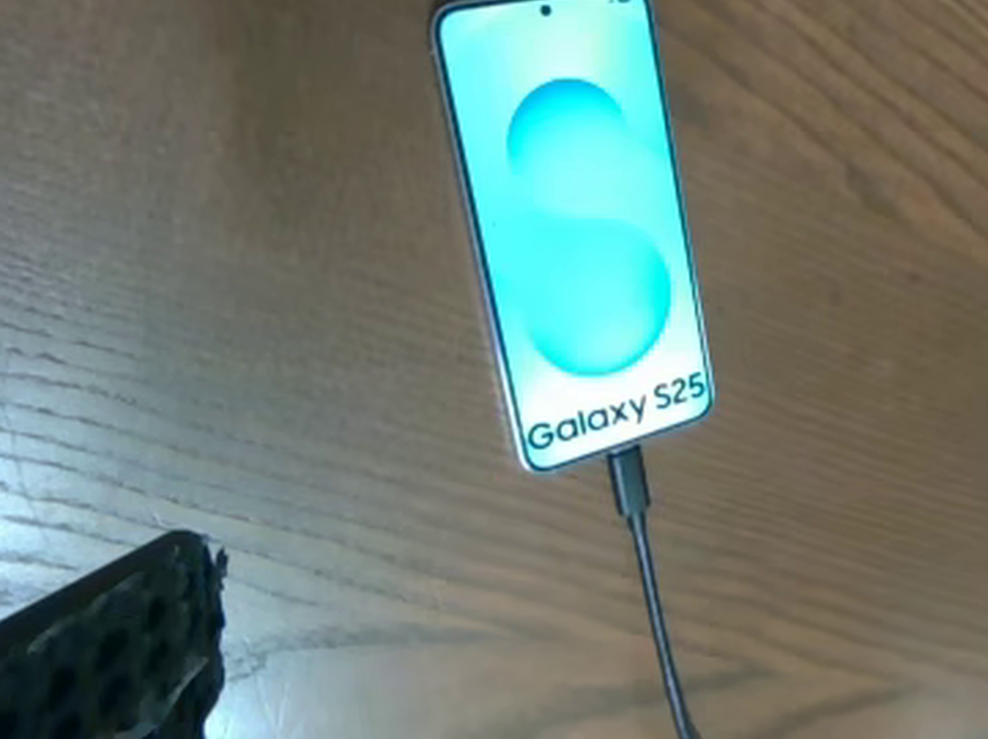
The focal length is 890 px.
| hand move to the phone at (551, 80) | 0.023m to the left, then 0.007m up, then 0.195m forward |
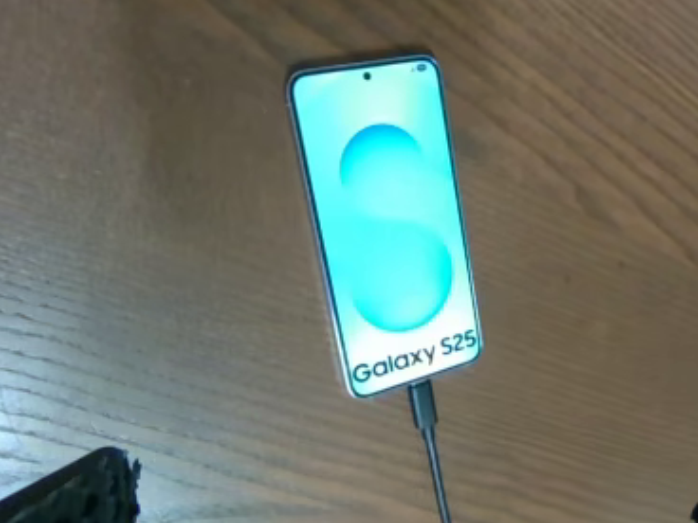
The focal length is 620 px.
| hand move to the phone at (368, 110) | 0.021m to the left, then 0.017m up, then 0.197m forward |
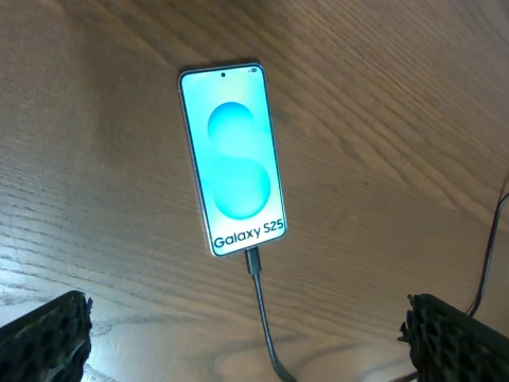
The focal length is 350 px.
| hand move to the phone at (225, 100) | 0.017m to the left, then 0.019m up, then 0.195m forward |
